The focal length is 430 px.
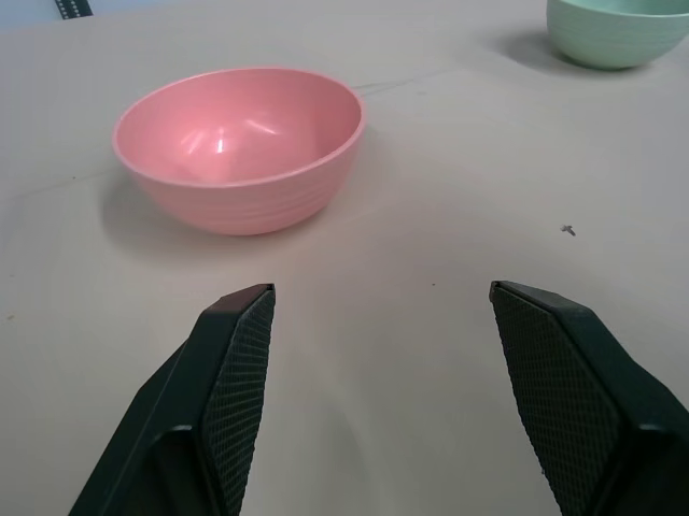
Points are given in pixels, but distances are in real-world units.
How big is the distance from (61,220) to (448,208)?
24.6cm

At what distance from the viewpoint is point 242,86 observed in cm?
29.1

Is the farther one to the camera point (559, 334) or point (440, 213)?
point (440, 213)

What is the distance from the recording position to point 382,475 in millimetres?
151

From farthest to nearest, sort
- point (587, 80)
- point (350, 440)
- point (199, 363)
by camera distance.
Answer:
point (587, 80) > point (350, 440) > point (199, 363)

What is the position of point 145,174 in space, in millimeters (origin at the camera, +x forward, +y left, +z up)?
(200, 94, 40)

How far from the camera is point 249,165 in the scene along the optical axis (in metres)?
0.283

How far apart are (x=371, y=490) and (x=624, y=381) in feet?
0.365

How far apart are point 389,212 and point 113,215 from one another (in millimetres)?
176

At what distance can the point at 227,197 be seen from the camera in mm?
196

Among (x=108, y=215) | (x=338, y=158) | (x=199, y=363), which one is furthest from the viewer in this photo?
(x=108, y=215)

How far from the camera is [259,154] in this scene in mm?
289

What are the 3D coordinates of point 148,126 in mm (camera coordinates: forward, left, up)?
(255, 119, 81)

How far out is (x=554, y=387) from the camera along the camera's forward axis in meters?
0.072

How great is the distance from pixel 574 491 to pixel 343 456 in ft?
0.341

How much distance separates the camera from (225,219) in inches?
8.48

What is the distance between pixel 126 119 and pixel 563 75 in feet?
1.260

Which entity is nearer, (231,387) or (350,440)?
(231,387)

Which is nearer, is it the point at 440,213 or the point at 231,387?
the point at 231,387

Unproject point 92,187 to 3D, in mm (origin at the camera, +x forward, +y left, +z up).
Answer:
(295, 177, 51)

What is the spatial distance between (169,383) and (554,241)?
9.08 inches

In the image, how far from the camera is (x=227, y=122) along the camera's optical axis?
0.972ft

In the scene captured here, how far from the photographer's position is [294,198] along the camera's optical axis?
0.210 meters
